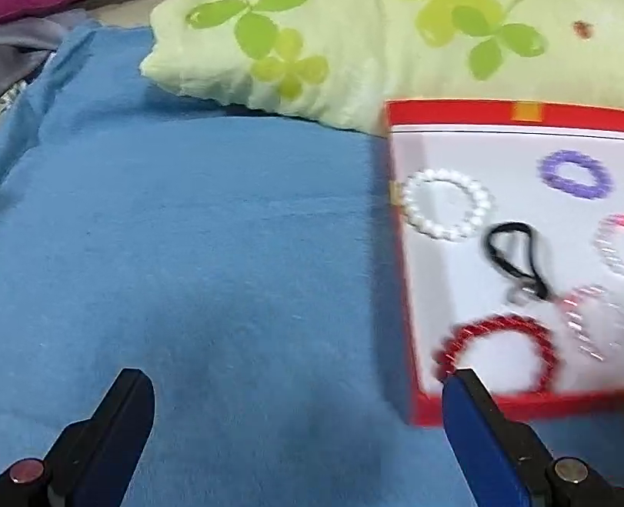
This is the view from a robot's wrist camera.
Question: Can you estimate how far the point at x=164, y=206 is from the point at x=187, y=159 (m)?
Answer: 0.064

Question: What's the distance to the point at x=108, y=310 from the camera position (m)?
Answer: 0.279

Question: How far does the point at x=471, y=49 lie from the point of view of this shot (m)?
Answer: 0.374

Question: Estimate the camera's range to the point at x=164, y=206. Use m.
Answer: 0.350

